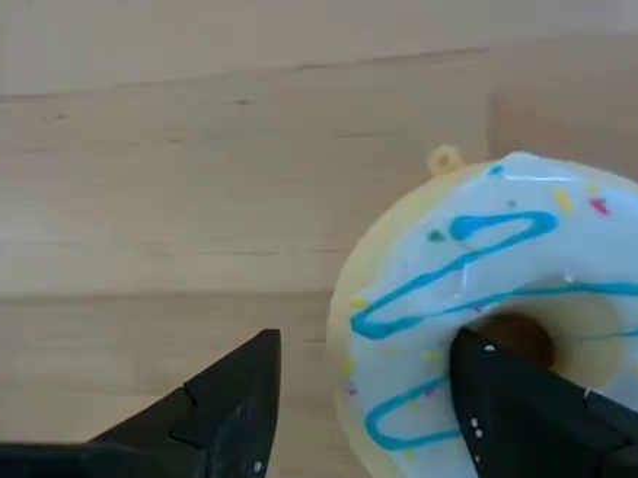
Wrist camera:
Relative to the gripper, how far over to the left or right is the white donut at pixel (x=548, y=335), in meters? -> right 0.047 m
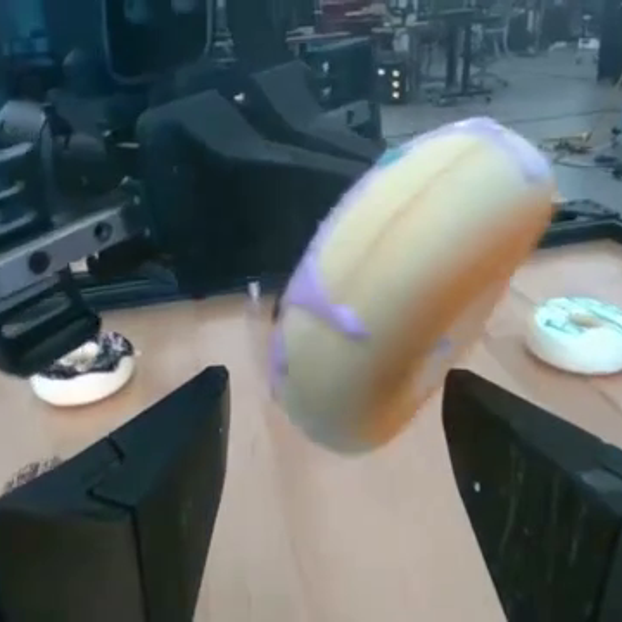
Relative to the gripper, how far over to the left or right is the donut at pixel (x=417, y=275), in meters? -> right 0.011 m
